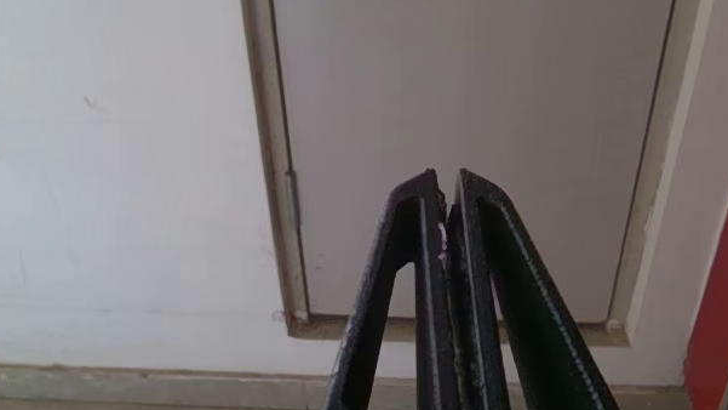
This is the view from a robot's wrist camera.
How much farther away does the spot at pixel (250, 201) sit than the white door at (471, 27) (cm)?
approximately 16.4 centimetres

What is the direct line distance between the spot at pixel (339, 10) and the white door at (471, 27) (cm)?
approximately 17.1 centimetres

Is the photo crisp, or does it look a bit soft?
It looks a bit soft, with fine details slightly blurred.

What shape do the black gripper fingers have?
Tapered, with open triangular frames

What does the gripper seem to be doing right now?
It's pointing toward a closed door or panel with its fingers together, but no clear task can be made out.

